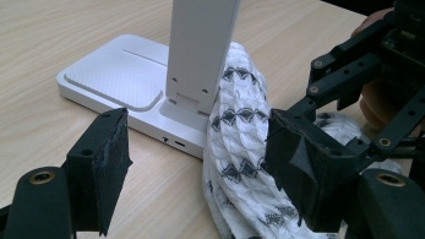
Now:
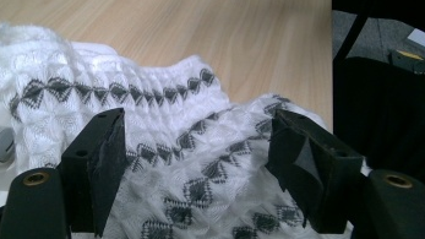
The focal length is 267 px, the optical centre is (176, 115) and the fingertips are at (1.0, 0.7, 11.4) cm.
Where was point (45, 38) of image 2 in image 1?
[239, 48]
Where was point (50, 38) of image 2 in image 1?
[241, 49]
